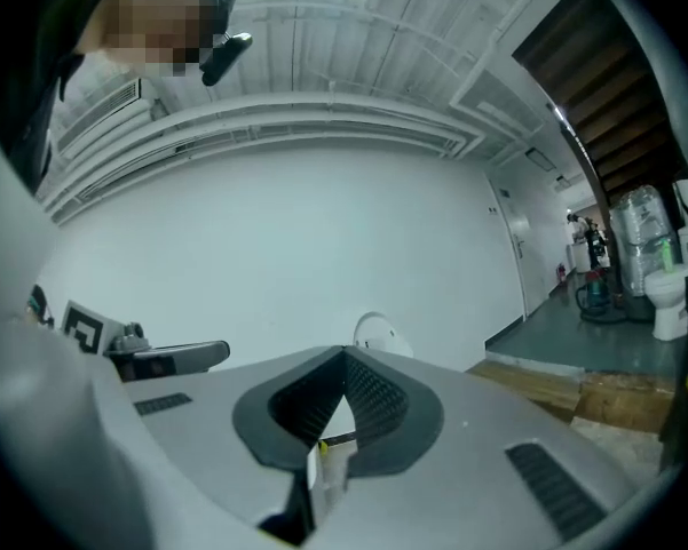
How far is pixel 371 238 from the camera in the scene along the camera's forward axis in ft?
4.450

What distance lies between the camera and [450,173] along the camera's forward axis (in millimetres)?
1711

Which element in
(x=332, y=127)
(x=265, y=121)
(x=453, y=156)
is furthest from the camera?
(x=453, y=156)

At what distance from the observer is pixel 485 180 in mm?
1879

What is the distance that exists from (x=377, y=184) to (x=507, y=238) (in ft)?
6.442

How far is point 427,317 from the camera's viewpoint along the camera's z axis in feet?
4.396

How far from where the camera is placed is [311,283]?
1.220 meters

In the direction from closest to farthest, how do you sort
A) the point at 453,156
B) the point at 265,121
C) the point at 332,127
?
1. the point at 265,121
2. the point at 332,127
3. the point at 453,156

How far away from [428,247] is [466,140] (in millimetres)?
1508

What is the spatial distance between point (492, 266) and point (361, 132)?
2.025m

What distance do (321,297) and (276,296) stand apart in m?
0.314

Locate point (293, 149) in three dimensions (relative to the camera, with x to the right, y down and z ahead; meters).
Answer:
(-0.484, -1.184, 1.362)

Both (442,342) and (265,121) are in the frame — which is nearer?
(265,121)

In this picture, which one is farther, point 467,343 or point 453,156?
point 453,156

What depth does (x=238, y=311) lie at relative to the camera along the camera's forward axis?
109.7 centimetres

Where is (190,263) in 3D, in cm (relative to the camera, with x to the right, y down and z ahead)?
(-117.4, -7.0, 106.8)

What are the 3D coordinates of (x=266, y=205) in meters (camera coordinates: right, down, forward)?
(-0.623, -0.550, 1.243)

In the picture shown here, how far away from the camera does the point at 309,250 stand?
4.108ft

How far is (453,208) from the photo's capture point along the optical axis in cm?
160.9

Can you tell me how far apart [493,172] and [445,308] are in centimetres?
254.8

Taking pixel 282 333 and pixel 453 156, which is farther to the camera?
pixel 453 156

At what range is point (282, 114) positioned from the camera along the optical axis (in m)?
1.000

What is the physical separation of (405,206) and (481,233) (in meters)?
1.043
